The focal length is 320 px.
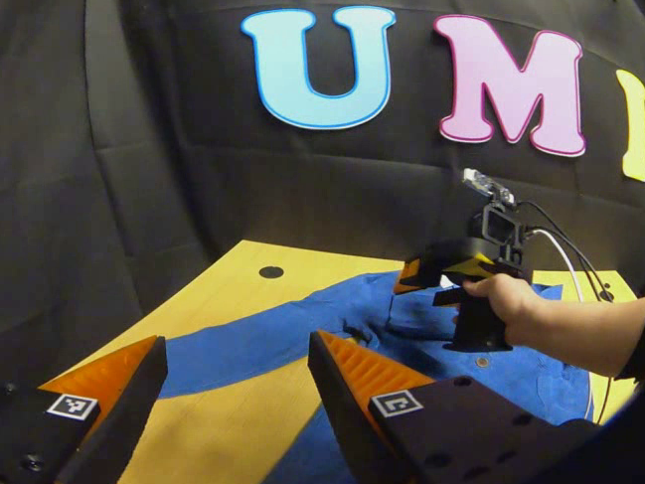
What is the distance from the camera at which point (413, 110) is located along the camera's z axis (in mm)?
586

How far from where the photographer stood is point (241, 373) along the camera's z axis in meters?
0.352

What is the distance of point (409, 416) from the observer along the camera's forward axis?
0.253 feet

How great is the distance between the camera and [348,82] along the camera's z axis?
0.574 meters

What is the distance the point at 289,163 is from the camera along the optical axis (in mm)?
692

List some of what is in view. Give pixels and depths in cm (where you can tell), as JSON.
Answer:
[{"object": "garment", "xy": [423, 327]}, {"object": "table", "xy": [214, 445], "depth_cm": 24.3}]

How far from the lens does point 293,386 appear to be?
344 mm

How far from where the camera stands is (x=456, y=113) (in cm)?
56.2

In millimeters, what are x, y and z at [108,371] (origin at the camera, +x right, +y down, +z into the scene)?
(-77, 61, 94)

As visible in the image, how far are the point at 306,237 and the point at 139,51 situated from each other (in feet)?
2.311

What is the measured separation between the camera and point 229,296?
1.710 ft

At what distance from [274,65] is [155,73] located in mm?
325

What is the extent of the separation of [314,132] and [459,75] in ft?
1.145

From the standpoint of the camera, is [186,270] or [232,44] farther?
[186,270]

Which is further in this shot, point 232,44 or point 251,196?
point 251,196

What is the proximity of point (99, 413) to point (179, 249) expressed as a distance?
0.840 meters

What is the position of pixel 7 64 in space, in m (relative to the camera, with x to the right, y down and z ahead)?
(-0.615, -0.407, 0.298)
